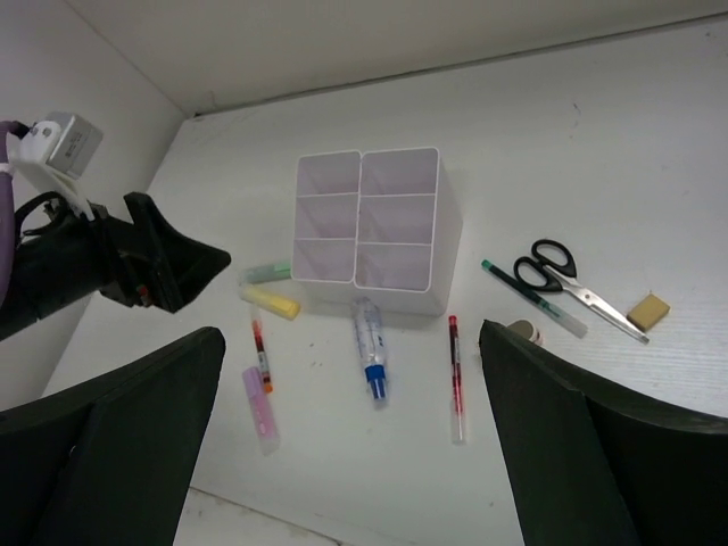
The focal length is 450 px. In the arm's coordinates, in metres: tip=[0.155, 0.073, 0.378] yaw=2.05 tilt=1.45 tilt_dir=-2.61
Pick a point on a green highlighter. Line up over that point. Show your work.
Green highlighter: pixel (557, 313)
Where the gripper would land: (515, 478)
Gap right in the image ≈ 0.074 m
Gap up in the image ≈ 0.157 m
Image right, in the arm's axes = (cos(yaw), sin(yaw)) = (cos(2.05), sin(2.05)) = (-0.461, 0.887)
Image up, in the arm's axes = (-sin(yaw), cos(yaw)) = (-0.887, -0.461)
Move = gap right × image right + gap up × image up = 0.074 × (-0.461, 0.887) + 0.157 × (-0.887, -0.461) = (-0.173, -0.007) m
Target = tip + move = (0.155, 0.073) + (-0.173, -0.007) = (-0.018, 0.066) m
Length of the move = √((-0.173)² + (-0.007)²) = 0.173 m
Lined up before moving (within 0.02 m)? 0.173 ≥ 0.02, so no
